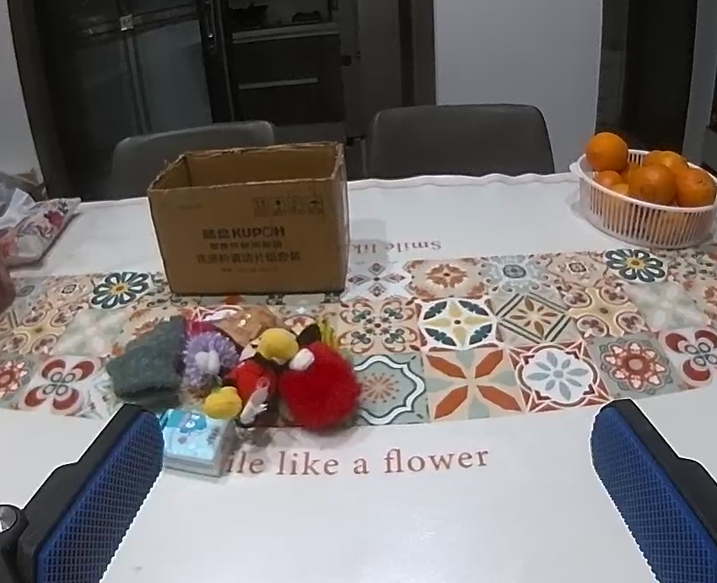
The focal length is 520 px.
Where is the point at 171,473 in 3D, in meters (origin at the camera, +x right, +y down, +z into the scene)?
(-0.170, 0.168, 0.434)

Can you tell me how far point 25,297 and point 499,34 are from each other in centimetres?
155.6

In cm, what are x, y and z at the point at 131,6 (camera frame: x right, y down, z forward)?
(-85.5, -103.5, 158.0)

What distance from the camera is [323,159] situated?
0.706 metres

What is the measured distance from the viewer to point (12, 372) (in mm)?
552

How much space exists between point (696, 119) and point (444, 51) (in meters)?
1.965

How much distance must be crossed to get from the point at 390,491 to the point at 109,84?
193.8 cm

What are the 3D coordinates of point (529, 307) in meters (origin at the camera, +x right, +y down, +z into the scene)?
(0.205, 0.021, 0.603)

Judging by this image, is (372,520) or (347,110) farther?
(347,110)

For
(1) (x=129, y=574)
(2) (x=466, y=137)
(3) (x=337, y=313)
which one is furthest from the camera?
(2) (x=466, y=137)

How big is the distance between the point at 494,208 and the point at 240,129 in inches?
20.28

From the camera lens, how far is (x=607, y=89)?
131.49 inches

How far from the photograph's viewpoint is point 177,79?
175.3 cm

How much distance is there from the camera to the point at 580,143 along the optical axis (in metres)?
1.730

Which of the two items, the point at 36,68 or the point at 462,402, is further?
the point at 36,68

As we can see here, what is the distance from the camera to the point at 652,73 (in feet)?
9.500

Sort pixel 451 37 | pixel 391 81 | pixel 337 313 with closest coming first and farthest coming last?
1. pixel 337 313
2. pixel 451 37
3. pixel 391 81

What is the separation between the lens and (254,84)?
3527 millimetres

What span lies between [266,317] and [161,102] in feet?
5.265

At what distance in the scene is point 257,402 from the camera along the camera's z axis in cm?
43.5

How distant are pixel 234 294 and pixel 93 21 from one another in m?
1.635

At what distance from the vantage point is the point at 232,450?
0.458 metres

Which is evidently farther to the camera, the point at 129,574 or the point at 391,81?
the point at 391,81
